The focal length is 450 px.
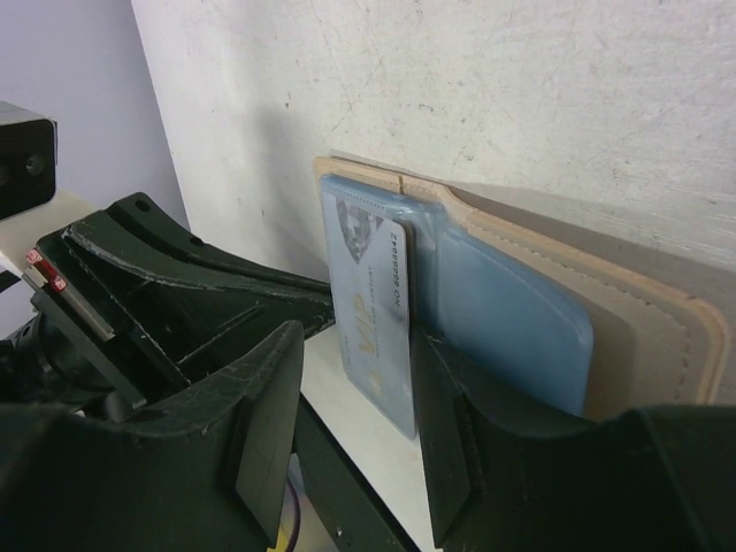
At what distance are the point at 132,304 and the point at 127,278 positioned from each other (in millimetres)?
12

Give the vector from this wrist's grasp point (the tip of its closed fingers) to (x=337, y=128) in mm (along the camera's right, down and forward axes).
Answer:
(-8, -77, 30)

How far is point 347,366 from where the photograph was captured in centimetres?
20.7

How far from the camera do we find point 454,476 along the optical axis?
81mm

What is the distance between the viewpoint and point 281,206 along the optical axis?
265mm

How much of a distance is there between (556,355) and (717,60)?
0.200ft

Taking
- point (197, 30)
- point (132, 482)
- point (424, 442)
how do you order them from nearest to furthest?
1. point (132, 482)
2. point (424, 442)
3. point (197, 30)

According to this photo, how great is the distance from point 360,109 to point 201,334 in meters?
0.13

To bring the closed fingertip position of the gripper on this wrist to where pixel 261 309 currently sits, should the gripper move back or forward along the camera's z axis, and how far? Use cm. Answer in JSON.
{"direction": "forward", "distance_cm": 5.9}

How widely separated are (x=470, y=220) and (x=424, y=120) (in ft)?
0.11

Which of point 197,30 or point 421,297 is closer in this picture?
point 421,297

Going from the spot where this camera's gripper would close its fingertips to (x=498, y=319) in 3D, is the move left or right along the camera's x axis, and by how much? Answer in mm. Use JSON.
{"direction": "right", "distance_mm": 36}

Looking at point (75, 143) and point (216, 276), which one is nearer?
point (216, 276)

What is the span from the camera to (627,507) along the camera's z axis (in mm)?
36

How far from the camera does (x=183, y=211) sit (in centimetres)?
66.0

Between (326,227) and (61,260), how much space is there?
0.12m

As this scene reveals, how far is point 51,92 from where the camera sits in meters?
0.53

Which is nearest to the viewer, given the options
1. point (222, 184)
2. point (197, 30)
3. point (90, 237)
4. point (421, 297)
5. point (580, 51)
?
point (580, 51)

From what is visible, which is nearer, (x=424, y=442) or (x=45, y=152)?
(x=424, y=442)

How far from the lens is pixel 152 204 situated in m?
0.23

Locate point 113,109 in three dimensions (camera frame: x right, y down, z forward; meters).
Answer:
(-0.322, -0.210, 0.571)

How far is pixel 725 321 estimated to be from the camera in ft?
0.26

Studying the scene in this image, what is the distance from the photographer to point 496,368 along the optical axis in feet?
0.38

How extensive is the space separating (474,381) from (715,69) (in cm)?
6.7

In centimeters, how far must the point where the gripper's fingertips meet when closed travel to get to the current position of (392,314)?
1.3

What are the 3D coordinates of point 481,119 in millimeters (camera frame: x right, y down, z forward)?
(29, -39, 114)

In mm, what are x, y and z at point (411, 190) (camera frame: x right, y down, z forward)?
(15, -27, 147)
